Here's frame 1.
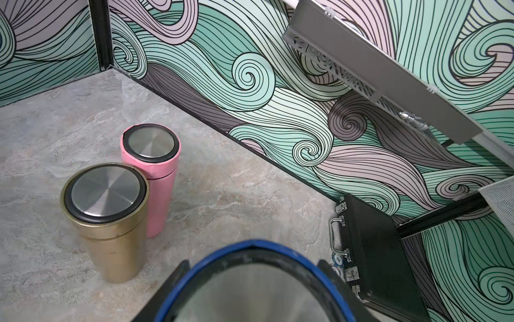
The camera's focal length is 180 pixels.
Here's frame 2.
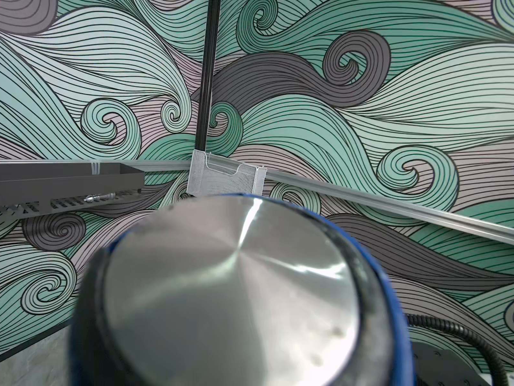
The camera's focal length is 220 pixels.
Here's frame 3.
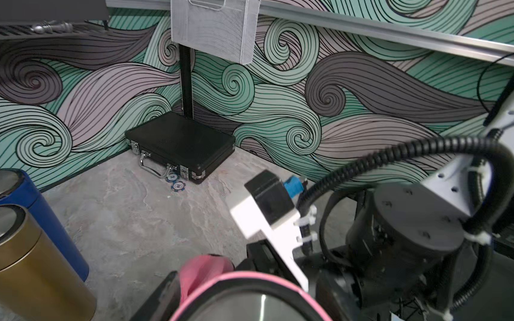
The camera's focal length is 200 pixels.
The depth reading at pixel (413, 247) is 14.2 centimetres.
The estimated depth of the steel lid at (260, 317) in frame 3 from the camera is 7.2 centimetres.
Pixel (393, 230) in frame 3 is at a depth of 14.8 centimetres.
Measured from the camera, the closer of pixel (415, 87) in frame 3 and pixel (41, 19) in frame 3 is pixel (41, 19) in frame 3.
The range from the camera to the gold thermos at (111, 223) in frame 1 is 15.3 centimetres.
